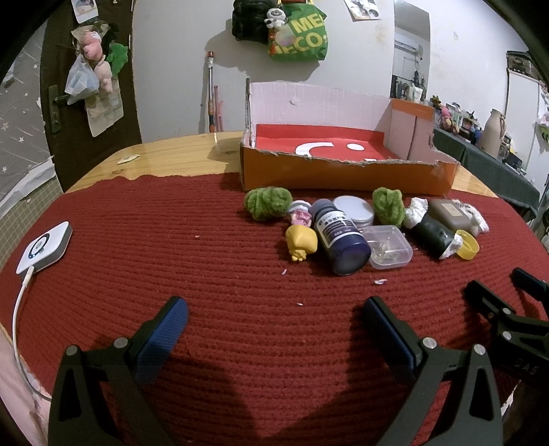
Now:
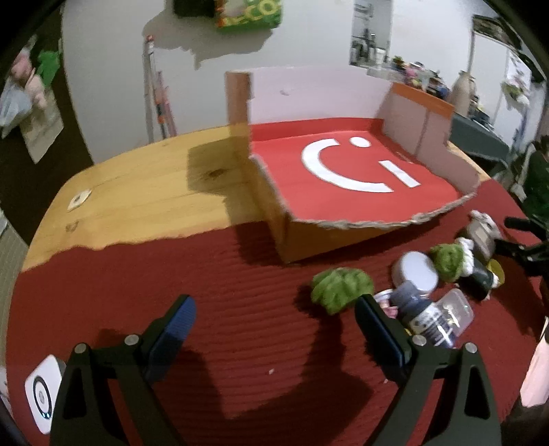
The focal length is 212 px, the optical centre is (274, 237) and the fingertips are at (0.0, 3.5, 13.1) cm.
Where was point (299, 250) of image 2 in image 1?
[254, 177]
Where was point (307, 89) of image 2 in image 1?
[312, 100]
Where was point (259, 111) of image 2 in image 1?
[268, 114]
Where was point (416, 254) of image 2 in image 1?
[357, 198]
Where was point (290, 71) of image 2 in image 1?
[300, 86]
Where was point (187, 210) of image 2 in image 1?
[199, 167]
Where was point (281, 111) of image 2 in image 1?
[288, 117]
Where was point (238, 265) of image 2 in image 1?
[214, 189]
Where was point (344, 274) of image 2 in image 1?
[266, 189]
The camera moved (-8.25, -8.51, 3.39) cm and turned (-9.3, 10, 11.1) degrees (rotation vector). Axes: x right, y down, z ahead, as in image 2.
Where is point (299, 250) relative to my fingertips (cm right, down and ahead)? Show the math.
Match in image 1: (254, 177)
Lens distortion: small
Without the rotation = (254, 177) rotated by (9.3, -10, -11.1) degrees = (197, 144)
Disparity in y = 144 − 250 = -106 px
Pixels from centre = 144 − 237 = -93 px
Depth = (focal length × move down − pixels from centre × move ahead) ÷ disparity = (212 × (-8.51) − (-93) × 3.39) ÷ (-106) = (-1804.12 − (-315.27)) ÷ (-106) = -1488.85 ÷ (-106) = 14.0 cm
Right of the camera = (x − centre x) × depth ÷ focal length = (299 − 274) × 14.0 ÷ 212 = 1.7 cm
Down from the camera = (y − centre y) × depth ÷ focal length = (250 − 237) × 14.0 ÷ 212 = 0.9 cm
Offset = (right, down, depth) − fingertips = (1.7, 0.9, 14.0) − (0.0, 3.5, 13.1) = (1.7, -2.6, 0.9) cm
Between the fingers? no
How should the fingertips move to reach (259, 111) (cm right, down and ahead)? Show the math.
Match in image 1: (268, 114)
Lens distortion: noticeable, but triangulation still works here
Without the rotation = (268, 114) rotated by (9.3, -10, -11.1) degrees = (196, 66)
Disparity in x = 196 − 259 = -63 px
Pixels from centre = 196 − 274 = -78 px
Depth = (focal length × move right − pixels from centre × move ahead) ÷ disparity = (212 × (-8.25) − (-78) × 3.39) ÷ (-63) = (-1749 − (-264.42)) ÷ (-63) = -1484.58 ÷ (-63) = 23.6 cm
Right of the camera ≈ -1.9 cm
Down from the camera ≈ -16.1 cm
Offset = (right, down, depth) − fingertips = (-1.9, -16.1, 23.6) − (0.0, 3.5, 13.1) = (-1.9, -19.6, 10.5) cm
Between the fingers? no
